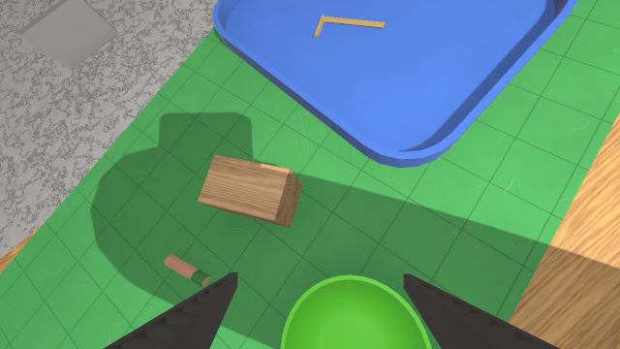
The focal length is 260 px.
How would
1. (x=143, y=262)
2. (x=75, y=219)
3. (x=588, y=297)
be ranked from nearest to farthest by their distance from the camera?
1. (x=588, y=297)
2. (x=143, y=262)
3. (x=75, y=219)

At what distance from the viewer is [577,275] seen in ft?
0.620

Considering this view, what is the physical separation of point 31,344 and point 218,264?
0.648 feet

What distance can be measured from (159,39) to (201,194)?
1918 mm

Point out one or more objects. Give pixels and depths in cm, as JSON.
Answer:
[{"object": "block", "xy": [252, 190], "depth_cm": 20.0}, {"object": "battery", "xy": [187, 270], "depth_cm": 23.1}, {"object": "tray", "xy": [391, 64], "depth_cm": 26.4}, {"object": "hex key", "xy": [347, 22], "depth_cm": 28.6}]

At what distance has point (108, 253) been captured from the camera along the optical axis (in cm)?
26.3

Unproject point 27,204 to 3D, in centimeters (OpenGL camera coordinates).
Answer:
(-157.7, -16.5, -146.9)

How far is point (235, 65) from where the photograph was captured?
306mm

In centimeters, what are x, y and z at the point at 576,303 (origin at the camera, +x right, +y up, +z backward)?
(18.7, -9.1, -18.4)

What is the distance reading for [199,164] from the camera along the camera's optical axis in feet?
0.900

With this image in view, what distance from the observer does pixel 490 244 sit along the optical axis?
20.3 centimetres

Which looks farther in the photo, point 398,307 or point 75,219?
point 75,219

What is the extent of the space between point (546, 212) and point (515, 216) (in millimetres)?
22

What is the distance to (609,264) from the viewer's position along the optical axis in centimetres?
18.7

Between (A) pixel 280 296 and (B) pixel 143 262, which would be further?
(B) pixel 143 262

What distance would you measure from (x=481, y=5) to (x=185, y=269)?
0.381 meters

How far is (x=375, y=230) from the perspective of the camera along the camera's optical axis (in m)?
0.222

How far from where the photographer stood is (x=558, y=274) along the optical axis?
191 mm
